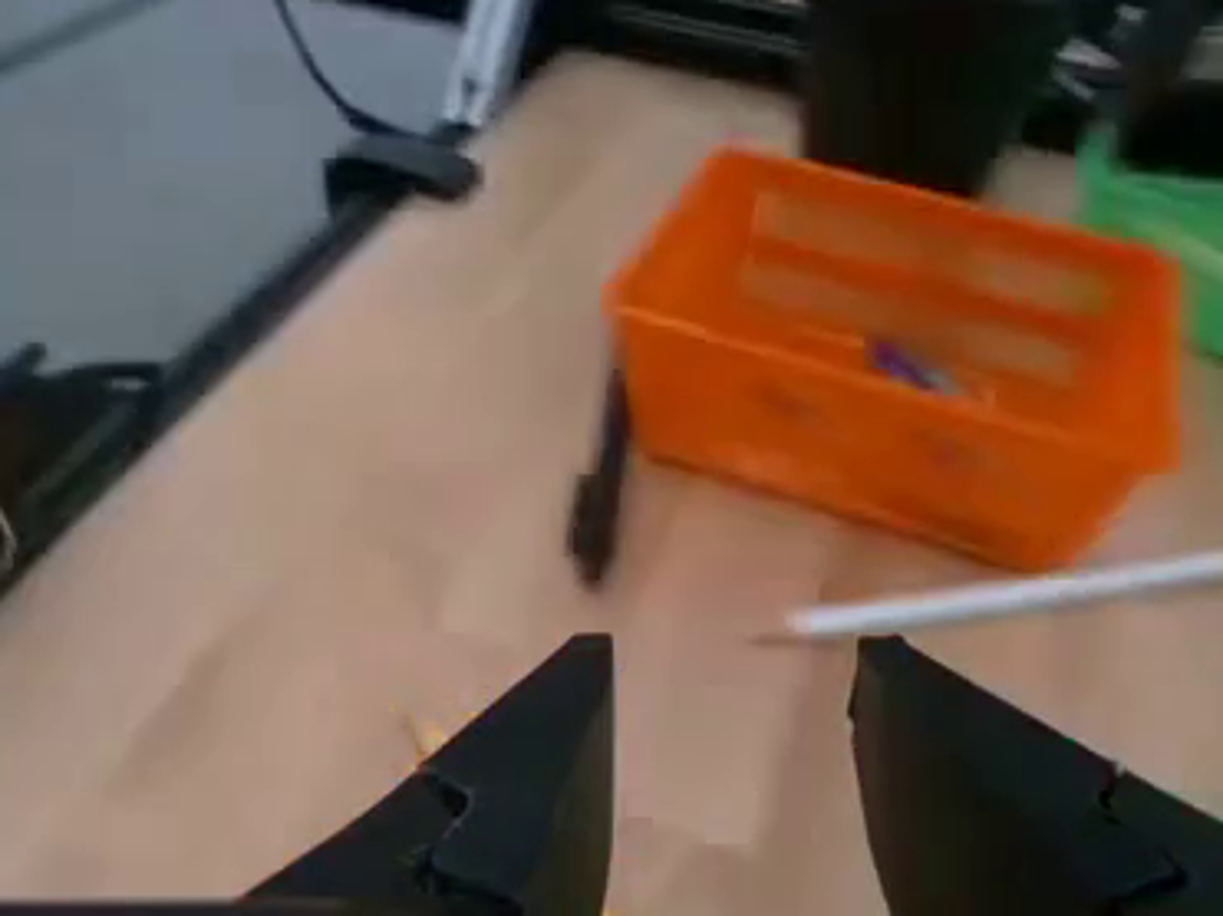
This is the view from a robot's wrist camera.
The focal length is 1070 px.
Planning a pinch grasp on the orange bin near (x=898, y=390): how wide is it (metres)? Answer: 0.150
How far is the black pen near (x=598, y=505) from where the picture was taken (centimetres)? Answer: 29.7
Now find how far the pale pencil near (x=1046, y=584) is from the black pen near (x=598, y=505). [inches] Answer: 4.9
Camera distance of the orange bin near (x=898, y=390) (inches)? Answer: 10.4
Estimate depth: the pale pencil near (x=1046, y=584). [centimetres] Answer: 29.2
